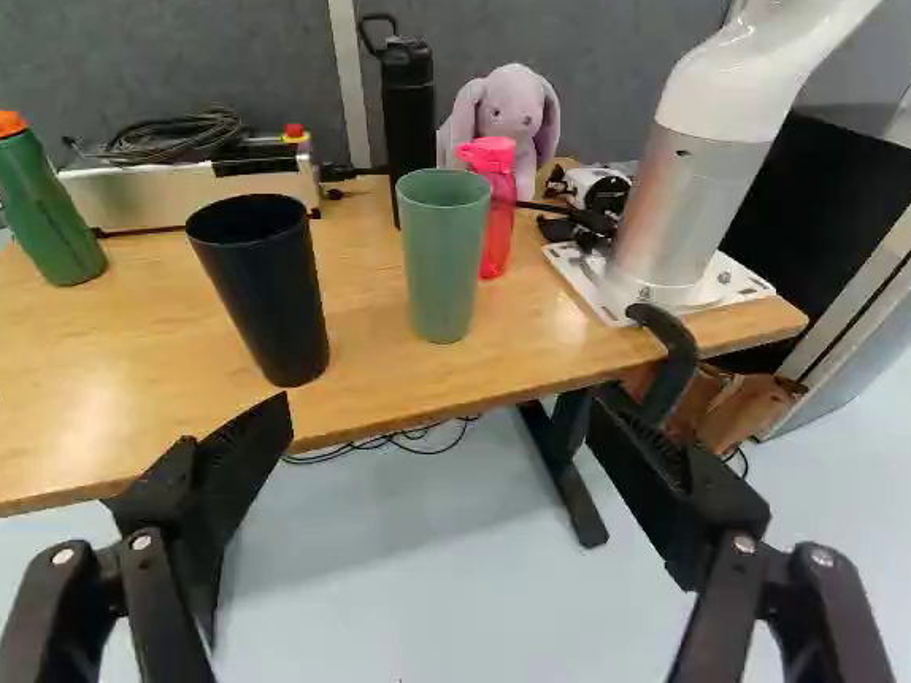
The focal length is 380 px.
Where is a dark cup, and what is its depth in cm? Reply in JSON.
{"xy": [253, 245], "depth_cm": 26.6}
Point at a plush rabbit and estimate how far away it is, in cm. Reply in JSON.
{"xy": [513, 104], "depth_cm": 59.1}
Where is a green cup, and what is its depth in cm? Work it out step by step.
Position in the image: (443, 305)
Endpoints: (442, 170), (442, 342)
Span in pixels = 342 − 170 = 172 px
True span ≈ 17.9 cm
Distance = focal length × true span / span in pixels = 380 × 17.9 / 172 = 39.5 cm
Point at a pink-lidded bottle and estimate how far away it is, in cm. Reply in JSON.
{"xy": [488, 158], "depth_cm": 42.6}
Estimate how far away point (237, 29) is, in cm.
62.0
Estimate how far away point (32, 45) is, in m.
0.561
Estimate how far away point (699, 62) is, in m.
0.368
